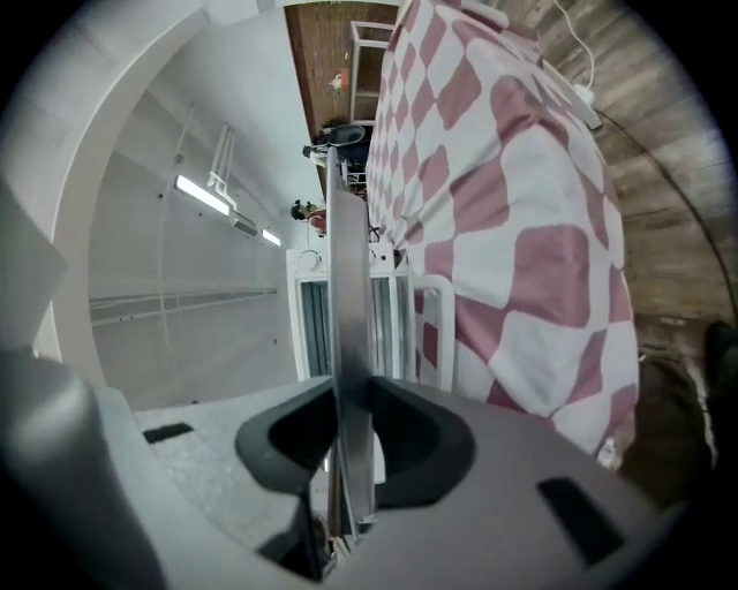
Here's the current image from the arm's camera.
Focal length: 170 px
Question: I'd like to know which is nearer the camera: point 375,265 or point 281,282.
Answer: Point 375,265

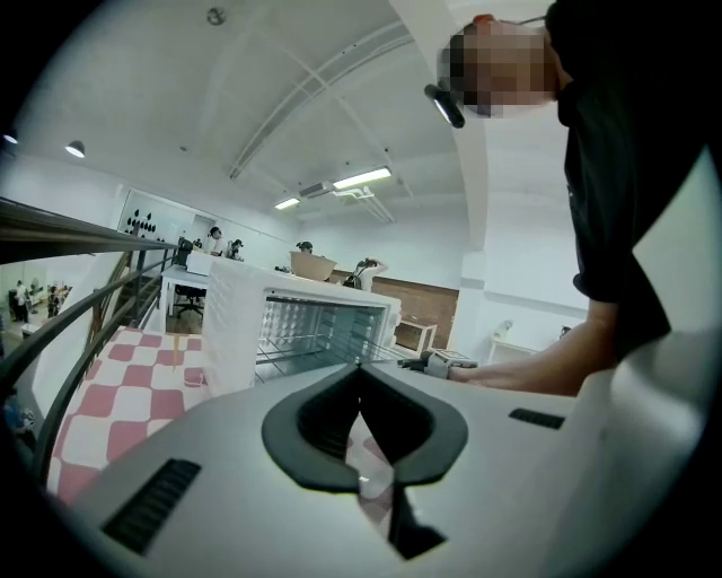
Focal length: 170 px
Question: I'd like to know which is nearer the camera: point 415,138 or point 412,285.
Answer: Point 415,138

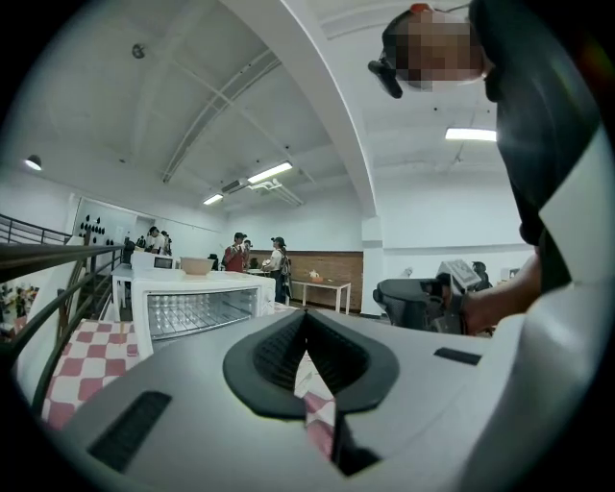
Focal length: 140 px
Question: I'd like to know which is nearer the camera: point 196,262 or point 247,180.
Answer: Point 196,262

